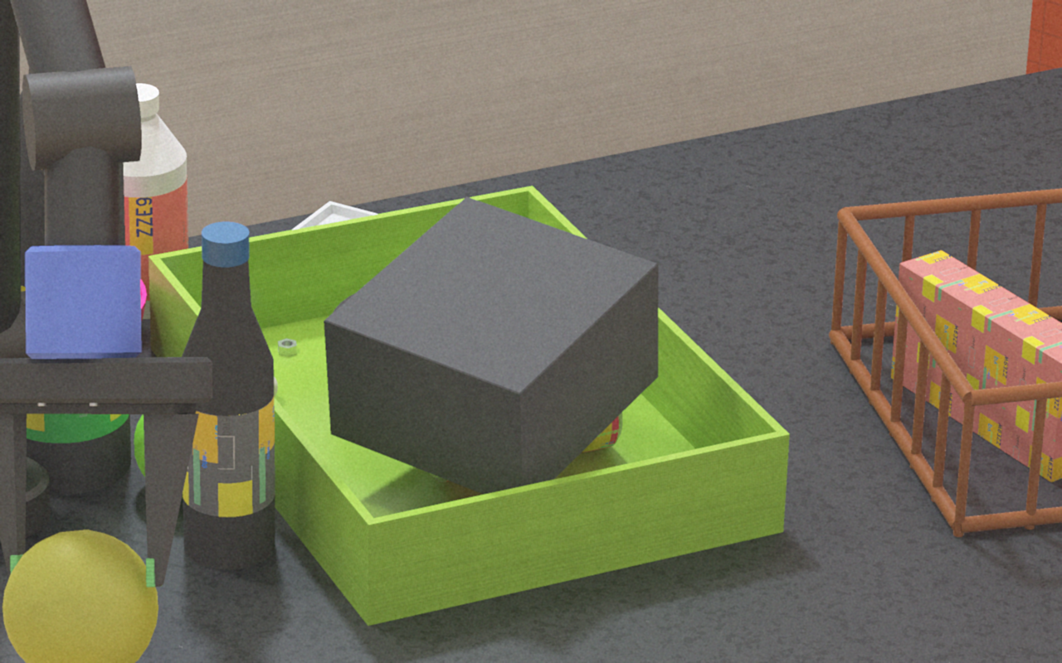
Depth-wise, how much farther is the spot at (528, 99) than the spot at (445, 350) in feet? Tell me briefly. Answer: The difference in camera distance, the spot at (528, 99) minus the spot at (445, 350), is 2.8 ft.
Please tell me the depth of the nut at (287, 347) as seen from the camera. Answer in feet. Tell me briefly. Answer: Looking through the camera, the nut at (287, 347) is about 9.3 ft away.
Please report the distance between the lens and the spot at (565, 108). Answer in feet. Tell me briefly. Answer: The spot at (565, 108) appears at a camera distance of 11.2 ft.
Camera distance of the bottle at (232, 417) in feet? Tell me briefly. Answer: In this image, the depth of the bottle at (232, 417) is roughly 8.3 ft.
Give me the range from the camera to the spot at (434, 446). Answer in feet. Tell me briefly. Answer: The range from the camera to the spot at (434, 446) is 8.5 ft.
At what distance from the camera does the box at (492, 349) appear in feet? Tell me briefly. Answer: The depth of the box at (492, 349) is 8.4 ft.
